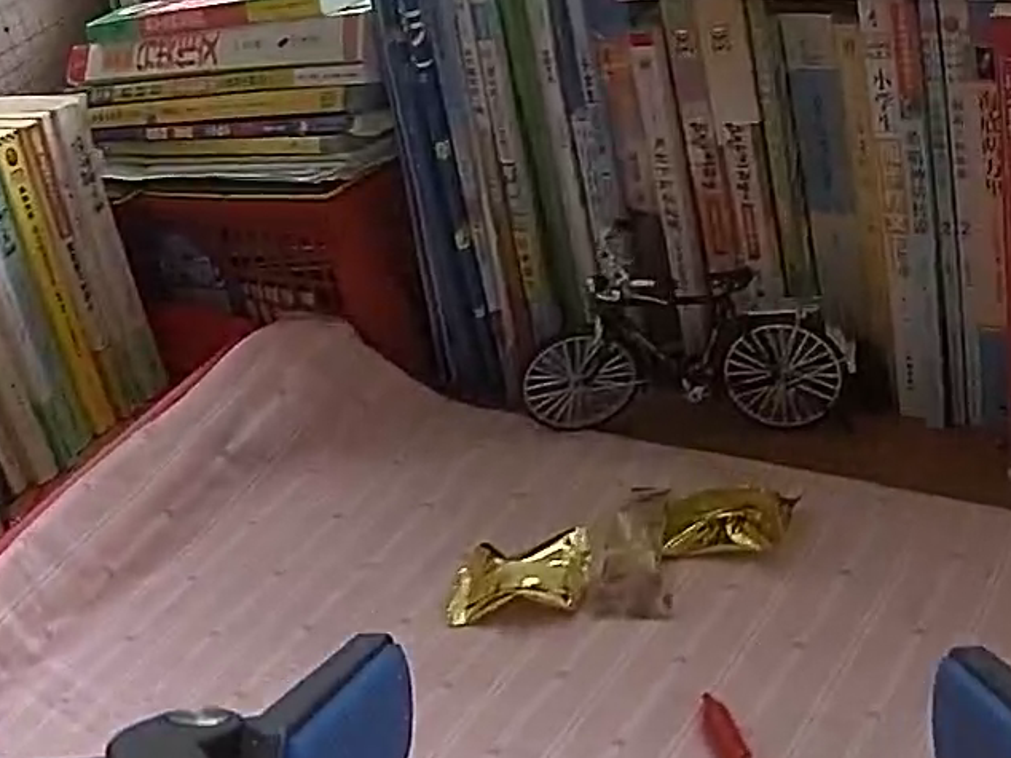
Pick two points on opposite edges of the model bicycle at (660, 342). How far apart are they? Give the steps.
Real size ≈ 16.3 cm
Opposite edges: (545, 344), (851, 341)
Size in the image = √((851 − 545)² + (344 − 341)²) = 306 px
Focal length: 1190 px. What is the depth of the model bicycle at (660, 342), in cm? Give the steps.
Depth = focal length × real size ÷ size in the image = 1190 × 16.3 ÷ 306 = 63.4 cm
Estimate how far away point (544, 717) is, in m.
0.494
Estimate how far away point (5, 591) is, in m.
0.555
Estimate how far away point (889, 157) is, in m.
0.556
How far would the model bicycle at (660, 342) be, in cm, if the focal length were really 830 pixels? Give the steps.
Depth = focal length × real size ÷ size in the image = 830 × 16.3 ÷ 306 = 44.2 cm
